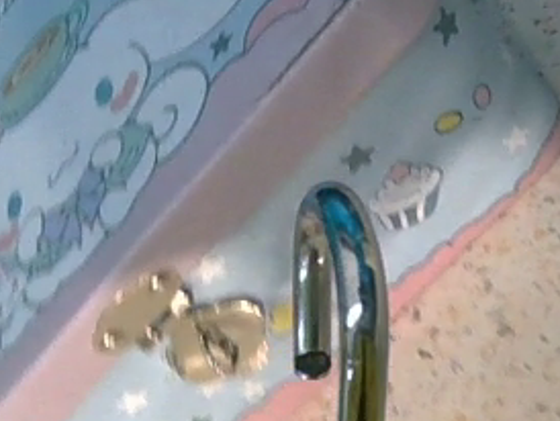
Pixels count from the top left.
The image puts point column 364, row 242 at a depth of 8 cm.
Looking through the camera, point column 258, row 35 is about 14 cm away.
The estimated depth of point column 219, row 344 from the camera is 17 cm.
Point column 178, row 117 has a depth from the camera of 15 cm.
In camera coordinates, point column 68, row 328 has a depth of 15 cm.
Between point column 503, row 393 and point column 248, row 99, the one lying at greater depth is point column 503, row 393.
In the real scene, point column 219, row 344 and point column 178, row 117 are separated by 5 cm, point to point.
